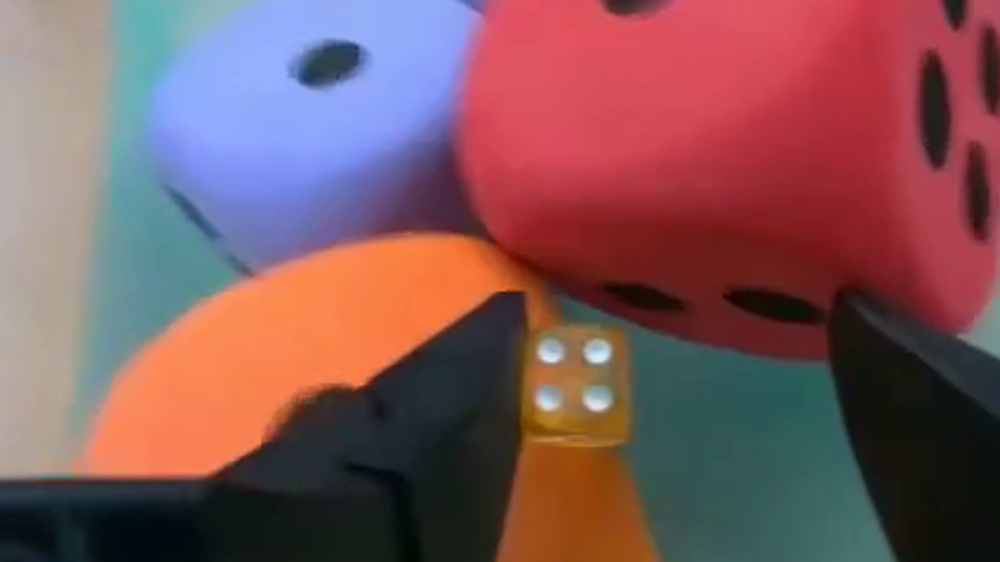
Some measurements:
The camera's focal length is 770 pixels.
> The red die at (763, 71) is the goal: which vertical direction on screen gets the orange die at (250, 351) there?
Up.
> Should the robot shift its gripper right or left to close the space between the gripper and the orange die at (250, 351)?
Left.
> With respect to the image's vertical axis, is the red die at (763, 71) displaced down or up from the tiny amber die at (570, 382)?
Up.
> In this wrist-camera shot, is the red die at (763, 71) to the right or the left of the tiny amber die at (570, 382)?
Right.
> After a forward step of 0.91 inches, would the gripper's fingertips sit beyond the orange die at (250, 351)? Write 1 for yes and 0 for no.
1
